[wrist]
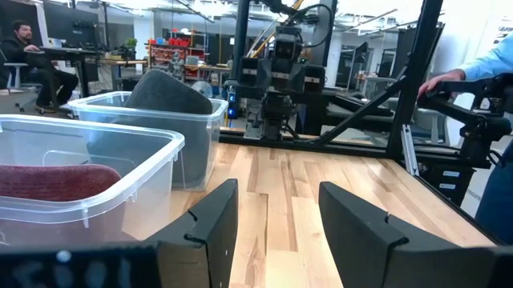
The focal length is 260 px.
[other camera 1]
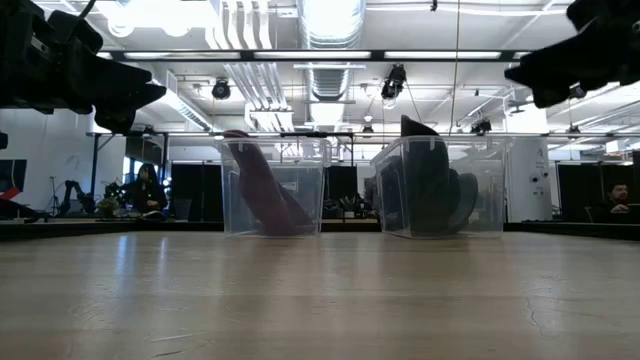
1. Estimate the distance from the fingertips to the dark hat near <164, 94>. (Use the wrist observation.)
Approximately 42.8 cm.
